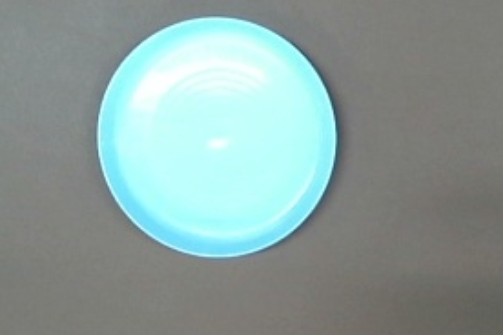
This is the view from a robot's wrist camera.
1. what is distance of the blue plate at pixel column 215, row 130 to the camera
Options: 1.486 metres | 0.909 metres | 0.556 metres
0.556 metres
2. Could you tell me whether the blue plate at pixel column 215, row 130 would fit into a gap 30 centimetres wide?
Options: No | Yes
Yes
